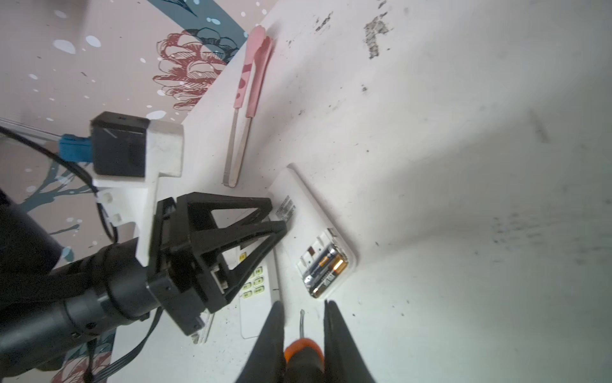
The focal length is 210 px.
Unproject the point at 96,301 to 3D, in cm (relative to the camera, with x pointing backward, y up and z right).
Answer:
(-14.9, -7.3, -14.5)

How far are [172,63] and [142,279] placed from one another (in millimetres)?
511

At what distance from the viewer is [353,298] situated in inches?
6.85

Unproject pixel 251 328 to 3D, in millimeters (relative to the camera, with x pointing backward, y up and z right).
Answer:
(-220, -134, -56)

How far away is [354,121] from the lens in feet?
0.689

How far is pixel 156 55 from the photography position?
18.81 inches

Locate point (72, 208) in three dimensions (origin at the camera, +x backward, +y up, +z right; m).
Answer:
(-0.640, -0.056, -0.695)

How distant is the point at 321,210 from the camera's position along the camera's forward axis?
204mm

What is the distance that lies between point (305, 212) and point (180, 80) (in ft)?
1.734

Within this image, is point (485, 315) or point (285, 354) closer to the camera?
point (285, 354)

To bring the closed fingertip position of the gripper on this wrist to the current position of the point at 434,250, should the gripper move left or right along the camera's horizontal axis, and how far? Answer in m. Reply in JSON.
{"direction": "right", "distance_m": 0.088}

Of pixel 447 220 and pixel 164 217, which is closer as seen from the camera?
pixel 447 220

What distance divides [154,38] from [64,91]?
0.299 metres

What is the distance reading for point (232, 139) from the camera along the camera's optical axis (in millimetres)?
328

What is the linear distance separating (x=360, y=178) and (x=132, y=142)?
0.167 metres

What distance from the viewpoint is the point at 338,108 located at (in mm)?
228

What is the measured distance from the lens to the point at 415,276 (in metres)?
0.149

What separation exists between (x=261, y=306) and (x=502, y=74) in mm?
263

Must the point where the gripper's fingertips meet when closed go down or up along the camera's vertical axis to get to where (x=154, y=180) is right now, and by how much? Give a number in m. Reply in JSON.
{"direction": "up", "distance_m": 0.055}

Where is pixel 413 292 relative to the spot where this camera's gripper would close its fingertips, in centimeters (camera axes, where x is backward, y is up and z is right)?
(-5.3, -1.7, 7.6)

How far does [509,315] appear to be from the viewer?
11.6cm

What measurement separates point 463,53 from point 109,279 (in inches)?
11.84

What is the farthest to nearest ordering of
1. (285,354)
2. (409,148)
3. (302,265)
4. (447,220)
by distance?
1. (302,265)
2. (409,148)
3. (447,220)
4. (285,354)

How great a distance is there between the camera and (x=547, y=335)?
10.6cm

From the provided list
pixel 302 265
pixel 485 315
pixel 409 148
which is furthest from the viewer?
pixel 302 265

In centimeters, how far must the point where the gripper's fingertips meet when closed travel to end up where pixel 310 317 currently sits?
11.7

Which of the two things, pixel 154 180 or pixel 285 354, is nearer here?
pixel 285 354
